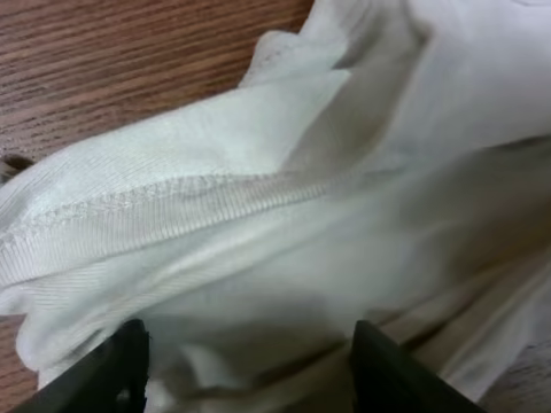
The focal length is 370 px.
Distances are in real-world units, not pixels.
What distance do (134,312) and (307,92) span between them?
0.08 m

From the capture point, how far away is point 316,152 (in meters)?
0.10

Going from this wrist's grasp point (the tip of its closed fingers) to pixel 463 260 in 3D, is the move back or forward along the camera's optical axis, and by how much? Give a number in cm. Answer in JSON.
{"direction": "forward", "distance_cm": 2.3}

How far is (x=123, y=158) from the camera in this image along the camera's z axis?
93 mm

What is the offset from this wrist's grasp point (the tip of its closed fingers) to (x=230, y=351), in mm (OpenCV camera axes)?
(-7, 8, 12)

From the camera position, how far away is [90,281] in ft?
0.31

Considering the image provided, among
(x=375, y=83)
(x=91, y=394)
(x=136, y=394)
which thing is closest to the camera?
(x=91, y=394)

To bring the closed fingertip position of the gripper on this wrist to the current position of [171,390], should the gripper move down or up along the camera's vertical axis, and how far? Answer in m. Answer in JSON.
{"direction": "down", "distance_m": 0.019}

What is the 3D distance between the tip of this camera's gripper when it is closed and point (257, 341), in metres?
0.01

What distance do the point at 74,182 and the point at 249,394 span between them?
77mm

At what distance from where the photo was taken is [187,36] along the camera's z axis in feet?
0.32

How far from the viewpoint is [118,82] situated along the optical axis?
0.313 feet

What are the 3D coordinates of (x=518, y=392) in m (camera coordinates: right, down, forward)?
(0.081, 0.063, 0.128)

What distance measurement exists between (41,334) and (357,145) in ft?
0.32

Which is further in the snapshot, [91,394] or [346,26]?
[346,26]

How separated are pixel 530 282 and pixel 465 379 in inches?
1.41

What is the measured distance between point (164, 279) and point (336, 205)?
0.05 meters

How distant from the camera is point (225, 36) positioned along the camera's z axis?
9.9 cm

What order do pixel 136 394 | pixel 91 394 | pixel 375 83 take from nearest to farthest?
pixel 91 394 < pixel 136 394 < pixel 375 83

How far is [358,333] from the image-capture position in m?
0.09

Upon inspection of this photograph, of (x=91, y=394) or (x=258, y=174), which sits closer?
(x=91, y=394)

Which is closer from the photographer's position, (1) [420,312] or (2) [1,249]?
(2) [1,249]

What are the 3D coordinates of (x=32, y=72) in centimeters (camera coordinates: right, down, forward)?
(-6.2, -3.4, 9.1)

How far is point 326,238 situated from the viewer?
0.352 ft

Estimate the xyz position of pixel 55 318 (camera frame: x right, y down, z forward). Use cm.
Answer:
(-5.8, 2.9, 9.4)

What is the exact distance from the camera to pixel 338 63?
0.10 m
